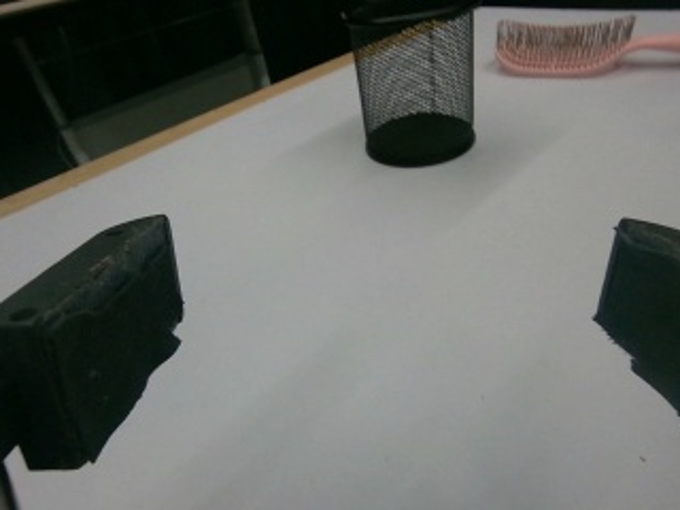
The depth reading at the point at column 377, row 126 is 32.4 cm.
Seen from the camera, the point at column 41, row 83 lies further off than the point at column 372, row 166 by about 107.2 cm.
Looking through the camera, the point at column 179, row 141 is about 44.8 cm away.
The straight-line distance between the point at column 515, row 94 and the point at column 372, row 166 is 16.5 cm.
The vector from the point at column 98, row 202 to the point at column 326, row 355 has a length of 26.1 cm.
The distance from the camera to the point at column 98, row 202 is 36.9 cm.
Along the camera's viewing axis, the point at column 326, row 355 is 20.3 cm out.
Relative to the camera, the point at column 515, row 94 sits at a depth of 40.2 cm.
